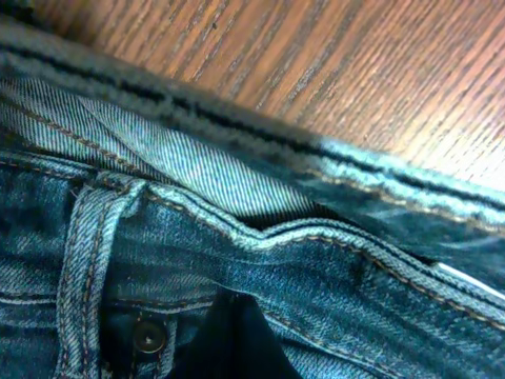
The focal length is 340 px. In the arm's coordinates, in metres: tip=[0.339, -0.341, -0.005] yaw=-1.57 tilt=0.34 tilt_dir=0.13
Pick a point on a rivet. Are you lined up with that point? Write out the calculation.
Rivet: pixel (149, 337)
Spot straight below the gripper: (233, 306)
Error right in the picture ≈ -0.025 m
Error up in the picture ≈ -0.011 m
Picture right, in the arm's axes = (cos(yaw), sin(yaw)) = (cos(-1.57), sin(-1.57)) = (0.001, -1.000)
Picture up, in the arm's axes = (-sin(yaw), cos(yaw)) = (1.000, 0.001)
Move = error right × picture right + error up × picture up = -0.025 × (0.001, -1.000) + (-0.011) × (1.000, 0.001) = (-0.011, 0.025) m
Goal = tip + move = (0.339, -0.341) + (-0.011, 0.025) = (0.328, -0.316) m
Length of the move = √((-0.011)² + 0.025²) = 0.027 m
Lined up (within 0.02 m)? 0.027 ≥ 0.02, so no
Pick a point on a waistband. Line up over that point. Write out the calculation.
Waistband: pixel (247, 237)
Spot straight below the gripper: (233, 306)
Error right in the picture ≈ 0.004 m
Error up in the picture ≈ 0.021 m
Picture right, in the arm's axes = (cos(yaw), sin(yaw)) = (cos(-1.57), sin(-1.57)) = (0.001, -1.000)
Picture up, in the arm's axes = (-sin(yaw), cos(yaw)) = (1.000, 0.001)
Move = error right × picture right + error up × picture up = 0.004 × (0.001, -1.000) + 0.021 × (1.000, 0.001) = (0.021, -0.004) m
Goal = tip + move = (0.339, -0.341) + (0.021, -0.004) = (0.360, -0.345) m
Length of the move = √(0.021² + (-0.004)²) = 0.021 m
Lined up before the move (within 0.02 m)? 0.021 ≥ 0.02, so no
